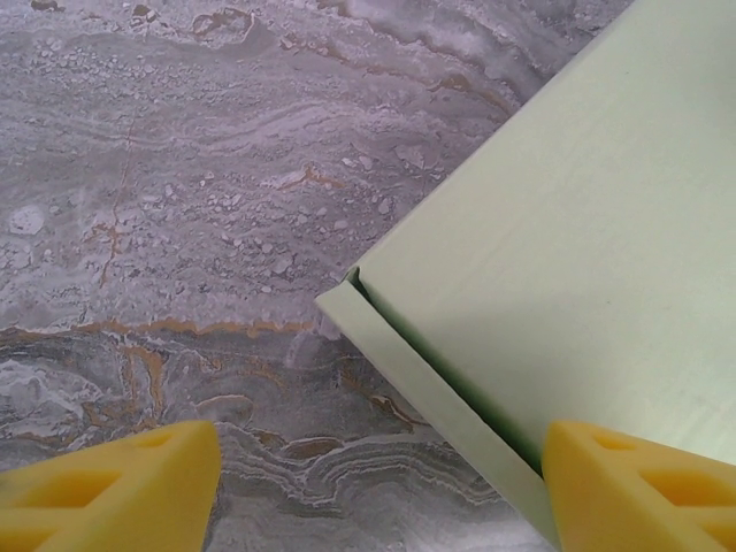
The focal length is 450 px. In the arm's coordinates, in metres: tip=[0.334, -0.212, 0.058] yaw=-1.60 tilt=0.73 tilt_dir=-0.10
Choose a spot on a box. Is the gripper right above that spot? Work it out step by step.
Box: at (558, 284)
Where the gripper would land: (370, 434)
Offset right in the image ≈ 0.039 m
Offset up in the image ≈ 0.034 m
Image right, in the arm's axes = (cos(yaw), sin(yaw)) = (cos(-1.60), sin(-1.60)) = (-0.029, -1.000)
Image up, in the arm's axes = (-sin(yaw), cos(yaw)) = (1.000, -0.029)
Move = offset right · image right + offset up · image up = 0.039 · (-0.029, -1.000) + 0.034 · (1.000, -0.029) = (0.033, -0.040) m
Target = tip + move = (0.334, -0.212) + (0.033, -0.040) = (0.367, -0.252) m
Length of the move = √(0.033² + (-0.040)²) = 0.052 m
Lined up (within 0.02 m)? 0.052 ≥ 0.02, so no
